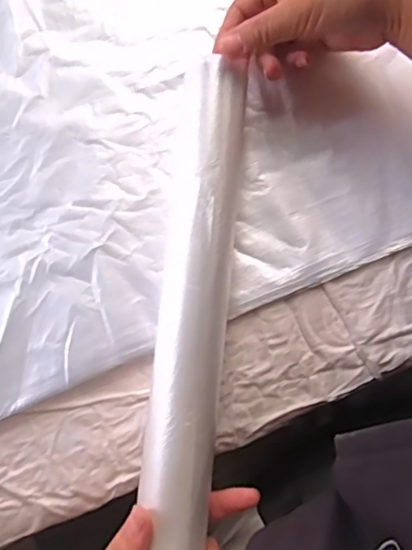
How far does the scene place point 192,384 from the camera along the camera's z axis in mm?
315

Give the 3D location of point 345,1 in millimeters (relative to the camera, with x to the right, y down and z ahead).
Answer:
(78, -153, 287)

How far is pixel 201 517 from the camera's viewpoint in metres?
0.314

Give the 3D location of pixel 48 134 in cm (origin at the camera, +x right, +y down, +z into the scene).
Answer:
(-10.5, -9.6, 36.3)

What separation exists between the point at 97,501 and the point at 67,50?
29.6cm

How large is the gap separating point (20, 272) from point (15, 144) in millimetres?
87

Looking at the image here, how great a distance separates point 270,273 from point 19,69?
0.720 ft

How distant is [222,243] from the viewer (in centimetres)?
32.7

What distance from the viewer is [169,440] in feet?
1.013

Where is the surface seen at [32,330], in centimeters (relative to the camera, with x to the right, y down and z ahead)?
(-10.7, 3.3, 35.0)

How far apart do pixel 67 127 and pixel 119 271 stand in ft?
0.342

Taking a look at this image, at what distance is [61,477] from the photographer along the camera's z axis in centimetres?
35.3

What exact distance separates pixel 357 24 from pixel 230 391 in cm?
23.5

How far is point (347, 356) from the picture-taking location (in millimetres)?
352

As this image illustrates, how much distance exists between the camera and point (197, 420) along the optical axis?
31.4 centimetres

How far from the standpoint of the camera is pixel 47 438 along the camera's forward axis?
0.352m

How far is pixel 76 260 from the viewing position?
352 millimetres
